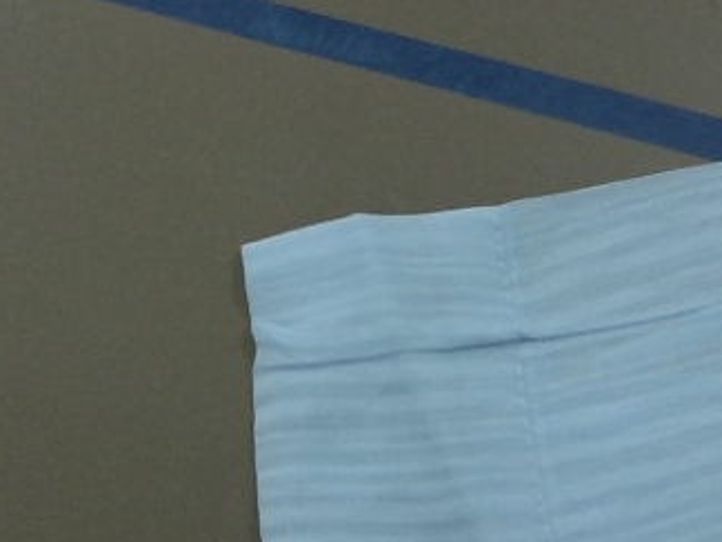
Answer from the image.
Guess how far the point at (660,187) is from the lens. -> 201mm.
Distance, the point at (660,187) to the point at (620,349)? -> 34mm.
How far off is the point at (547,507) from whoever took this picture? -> 177mm.
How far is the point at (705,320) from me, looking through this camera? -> 192mm.
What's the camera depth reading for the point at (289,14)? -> 209mm.
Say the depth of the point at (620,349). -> 189mm.
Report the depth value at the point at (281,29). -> 208mm.
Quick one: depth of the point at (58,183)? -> 192mm.
